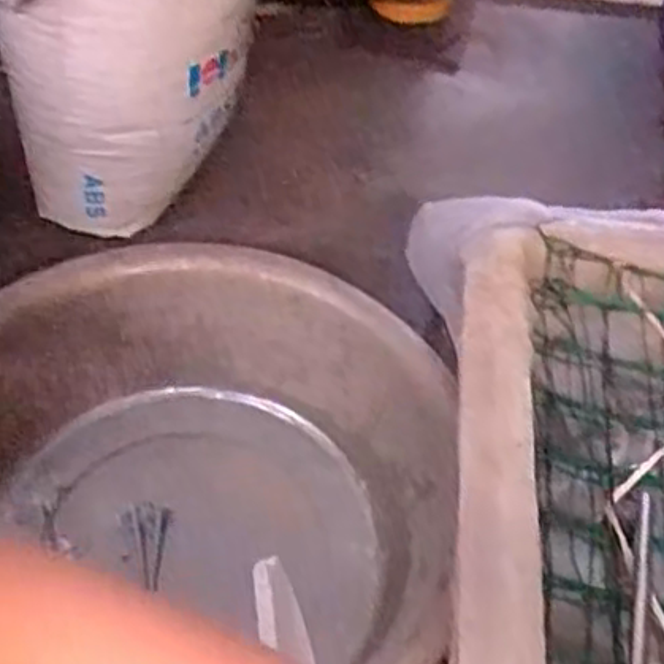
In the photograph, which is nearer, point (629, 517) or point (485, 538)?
point (485, 538)

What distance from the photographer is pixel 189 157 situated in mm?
1248

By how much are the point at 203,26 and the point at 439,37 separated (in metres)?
0.636

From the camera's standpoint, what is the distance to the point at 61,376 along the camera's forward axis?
3.624 feet

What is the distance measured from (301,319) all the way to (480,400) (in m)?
0.288

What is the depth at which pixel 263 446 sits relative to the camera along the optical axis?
3.694ft

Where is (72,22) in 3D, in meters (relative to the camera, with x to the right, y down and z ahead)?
(-0.302, -0.359, 1.136)

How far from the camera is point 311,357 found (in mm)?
1069

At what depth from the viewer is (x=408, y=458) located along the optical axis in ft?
3.395

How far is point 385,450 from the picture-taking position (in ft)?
3.441

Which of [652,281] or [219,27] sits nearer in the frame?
[652,281]

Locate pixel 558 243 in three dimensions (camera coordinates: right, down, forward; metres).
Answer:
(0.217, -0.085, 0.961)

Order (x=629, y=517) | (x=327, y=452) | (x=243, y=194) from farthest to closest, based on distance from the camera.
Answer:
(x=243, y=194)
(x=327, y=452)
(x=629, y=517)

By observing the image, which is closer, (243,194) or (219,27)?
(219,27)

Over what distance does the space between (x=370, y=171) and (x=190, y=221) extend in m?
0.308

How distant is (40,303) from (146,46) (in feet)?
1.093

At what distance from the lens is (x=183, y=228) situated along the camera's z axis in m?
1.332

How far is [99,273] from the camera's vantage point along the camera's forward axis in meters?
1.052

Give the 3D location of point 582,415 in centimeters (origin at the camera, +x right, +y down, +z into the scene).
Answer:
(22.4, 7.6, 89.8)

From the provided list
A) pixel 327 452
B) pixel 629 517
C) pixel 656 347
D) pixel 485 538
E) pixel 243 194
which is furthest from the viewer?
pixel 243 194

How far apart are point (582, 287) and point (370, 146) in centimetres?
60.4

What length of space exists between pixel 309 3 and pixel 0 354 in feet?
2.486

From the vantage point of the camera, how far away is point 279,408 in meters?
1.112
